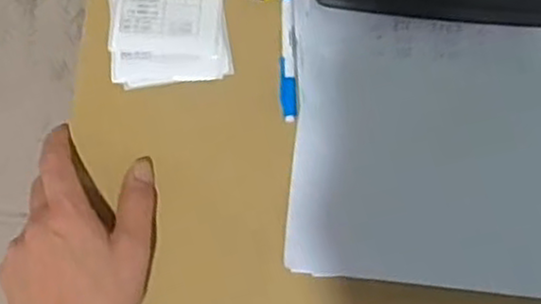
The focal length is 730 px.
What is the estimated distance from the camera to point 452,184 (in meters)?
0.535

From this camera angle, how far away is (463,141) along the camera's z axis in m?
0.532

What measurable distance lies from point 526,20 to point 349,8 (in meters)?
0.125

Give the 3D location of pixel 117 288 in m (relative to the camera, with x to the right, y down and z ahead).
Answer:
(-0.096, 0.085, 0.460)

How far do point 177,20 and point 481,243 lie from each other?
275 mm

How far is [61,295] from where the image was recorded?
45.4 centimetres

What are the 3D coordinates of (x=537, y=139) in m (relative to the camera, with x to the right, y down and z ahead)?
(0.191, -0.009, 0.527)

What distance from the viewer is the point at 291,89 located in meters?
0.526

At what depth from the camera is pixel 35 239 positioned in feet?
1.546

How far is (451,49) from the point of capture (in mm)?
530

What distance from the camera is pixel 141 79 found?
0.532 metres

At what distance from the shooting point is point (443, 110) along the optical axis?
531 millimetres

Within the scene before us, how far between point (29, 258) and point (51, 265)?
20 millimetres

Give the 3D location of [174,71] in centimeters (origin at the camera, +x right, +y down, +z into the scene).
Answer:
(-7.0, -5.9, 53.4)

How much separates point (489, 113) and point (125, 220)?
0.876ft

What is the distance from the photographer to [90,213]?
1.557ft
